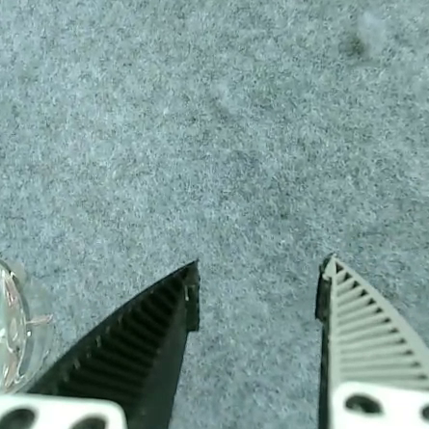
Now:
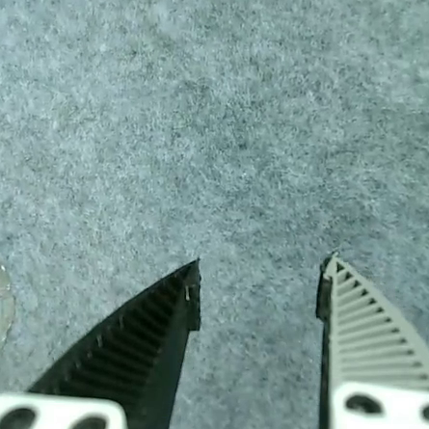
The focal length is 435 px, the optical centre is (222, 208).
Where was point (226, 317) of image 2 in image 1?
[253, 372]
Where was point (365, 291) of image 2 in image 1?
on the gripper
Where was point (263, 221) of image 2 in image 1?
[297, 286]
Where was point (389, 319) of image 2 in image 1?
on the gripper
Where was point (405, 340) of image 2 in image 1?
on the gripper
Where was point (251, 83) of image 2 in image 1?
[297, 161]
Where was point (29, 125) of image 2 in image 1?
[88, 170]
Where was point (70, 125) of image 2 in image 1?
[127, 176]
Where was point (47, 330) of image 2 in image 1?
hidden
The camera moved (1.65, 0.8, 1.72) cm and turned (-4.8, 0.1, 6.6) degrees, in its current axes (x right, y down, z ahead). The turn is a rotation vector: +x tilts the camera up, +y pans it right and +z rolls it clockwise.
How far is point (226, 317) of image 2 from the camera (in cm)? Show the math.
In image 1: (253, 372)
Lens distortion: small
With the camera's turn undone = (253, 372) rotated by (4.8, -0.1, -6.6) degrees = (267, 327)
Disparity in x = 267 - 226 = 41 px
Pixels from centre = 267 - 222 = 45 px
Depth = (focal length × move right - pixels from centre × move ahead) / disparity = (435 × 1.65 - 45 × 1.72) / 41 = (717.75 - 77.4) / 41 = 640.35 / 41 = 15.6 cm
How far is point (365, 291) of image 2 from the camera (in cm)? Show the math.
In image 1: it moves with the camera, so can't triangulate
Depth ≈ 11.1 cm
